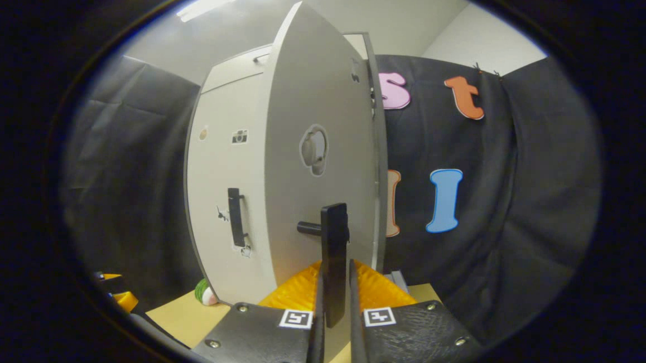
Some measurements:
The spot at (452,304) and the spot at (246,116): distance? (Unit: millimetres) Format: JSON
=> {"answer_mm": 1479}
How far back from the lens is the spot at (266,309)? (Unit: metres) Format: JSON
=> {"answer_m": 0.064}
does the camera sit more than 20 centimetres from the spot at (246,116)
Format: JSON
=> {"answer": true}
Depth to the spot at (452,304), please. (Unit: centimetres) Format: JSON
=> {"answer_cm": 64.1}
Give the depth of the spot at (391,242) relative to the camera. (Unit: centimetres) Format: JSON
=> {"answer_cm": 69.4}
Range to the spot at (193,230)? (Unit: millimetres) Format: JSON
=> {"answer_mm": 417}
